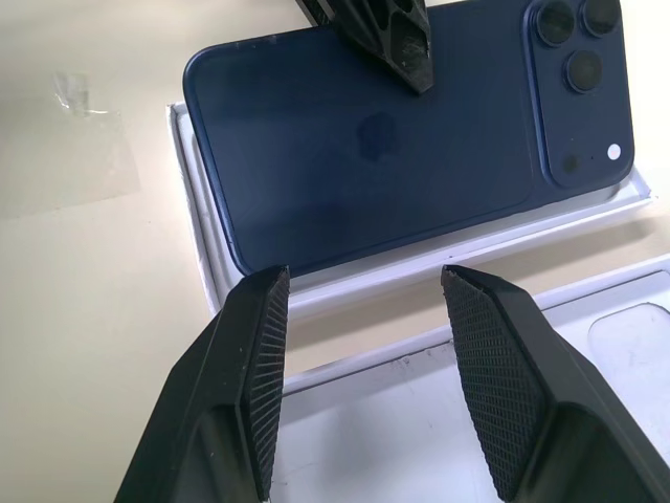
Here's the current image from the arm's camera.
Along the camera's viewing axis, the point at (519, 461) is 6.5 cm out.
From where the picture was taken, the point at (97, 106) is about 19.7 cm away.
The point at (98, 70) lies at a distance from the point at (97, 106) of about 2.3 cm.
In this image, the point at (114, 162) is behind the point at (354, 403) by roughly 4.3 cm.
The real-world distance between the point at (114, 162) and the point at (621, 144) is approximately 21.4 cm.
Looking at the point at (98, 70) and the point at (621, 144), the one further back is the point at (98, 70).
